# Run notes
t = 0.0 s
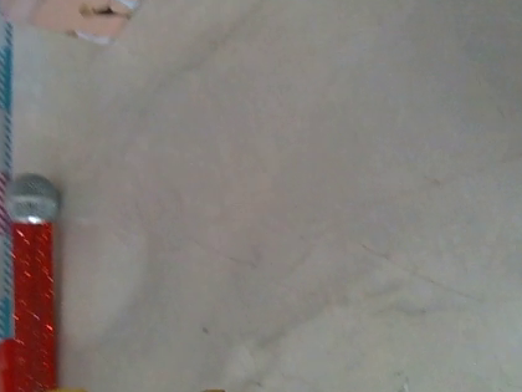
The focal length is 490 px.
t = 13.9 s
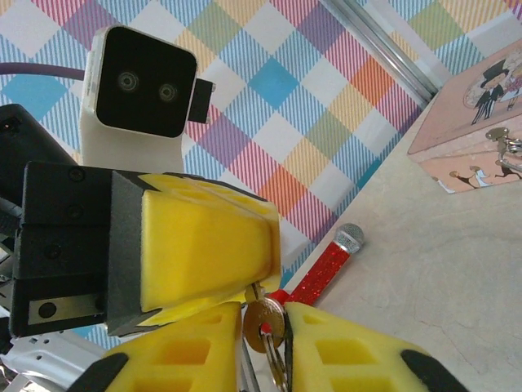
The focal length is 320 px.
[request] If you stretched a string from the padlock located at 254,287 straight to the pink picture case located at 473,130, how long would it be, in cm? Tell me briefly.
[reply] roughly 38.0 cm
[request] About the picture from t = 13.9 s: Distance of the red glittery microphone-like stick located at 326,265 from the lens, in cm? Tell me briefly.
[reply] Close to 53.7 cm.
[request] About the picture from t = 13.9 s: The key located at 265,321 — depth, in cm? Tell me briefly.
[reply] Approximately 8.5 cm.
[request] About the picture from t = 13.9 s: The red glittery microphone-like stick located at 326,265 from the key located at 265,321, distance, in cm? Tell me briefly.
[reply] That's roughly 47.3 cm.
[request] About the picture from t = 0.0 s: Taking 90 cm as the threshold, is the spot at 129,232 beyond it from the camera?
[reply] No
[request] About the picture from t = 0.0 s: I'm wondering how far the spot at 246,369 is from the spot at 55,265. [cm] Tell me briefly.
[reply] Estimated: 28.5 cm.
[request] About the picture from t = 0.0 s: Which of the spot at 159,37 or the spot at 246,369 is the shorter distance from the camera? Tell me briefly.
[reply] The spot at 246,369 is nearer.
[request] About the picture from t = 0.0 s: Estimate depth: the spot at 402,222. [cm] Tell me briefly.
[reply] Looks like 22.2 cm.
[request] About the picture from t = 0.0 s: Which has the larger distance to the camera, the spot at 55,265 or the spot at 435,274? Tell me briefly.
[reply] Probably the spot at 55,265.
